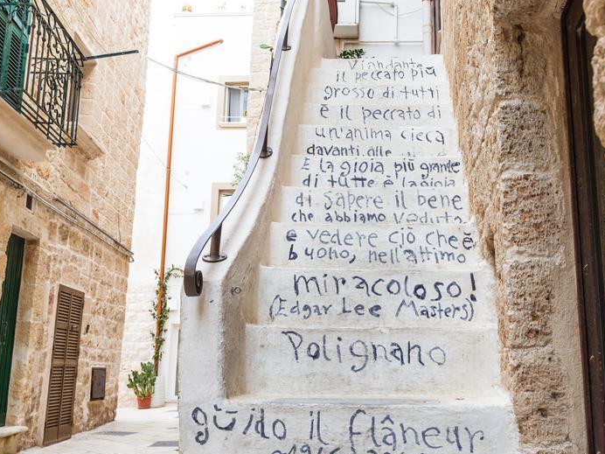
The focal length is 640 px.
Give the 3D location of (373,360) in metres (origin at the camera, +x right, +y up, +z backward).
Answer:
(0.28, -0.53, -2.51)

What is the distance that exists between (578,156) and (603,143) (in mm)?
847

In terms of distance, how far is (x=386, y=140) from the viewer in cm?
399

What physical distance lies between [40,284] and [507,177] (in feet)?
18.7

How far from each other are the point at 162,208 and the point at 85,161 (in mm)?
7086

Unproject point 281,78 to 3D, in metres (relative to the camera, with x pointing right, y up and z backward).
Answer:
(-0.13, 1.00, -4.32)

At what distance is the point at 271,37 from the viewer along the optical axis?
1036 centimetres

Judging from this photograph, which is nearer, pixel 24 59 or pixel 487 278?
pixel 487 278

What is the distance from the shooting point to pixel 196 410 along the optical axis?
87.4 inches

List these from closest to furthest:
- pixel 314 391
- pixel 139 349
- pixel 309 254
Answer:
pixel 314 391 < pixel 309 254 < pixel 139 349

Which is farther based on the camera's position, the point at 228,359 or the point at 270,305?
the point at 270,305

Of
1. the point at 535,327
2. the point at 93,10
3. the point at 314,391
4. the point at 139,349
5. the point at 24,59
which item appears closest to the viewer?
the point at 535,327

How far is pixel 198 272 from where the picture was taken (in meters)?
2.29

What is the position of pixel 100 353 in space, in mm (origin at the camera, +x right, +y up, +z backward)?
(-2593, -1640, -8501)

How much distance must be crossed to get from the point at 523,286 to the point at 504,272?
0.31 feet

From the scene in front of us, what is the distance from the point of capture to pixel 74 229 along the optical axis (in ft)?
24.9

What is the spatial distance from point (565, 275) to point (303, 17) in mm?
3908

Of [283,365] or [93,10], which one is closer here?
[283,365]

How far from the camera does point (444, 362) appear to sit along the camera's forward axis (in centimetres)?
247

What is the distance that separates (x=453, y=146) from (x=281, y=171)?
111 centimetres

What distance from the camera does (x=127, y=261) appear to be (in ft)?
31.7

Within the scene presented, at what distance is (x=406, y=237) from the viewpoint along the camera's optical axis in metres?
3.11

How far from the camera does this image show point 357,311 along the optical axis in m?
2.75
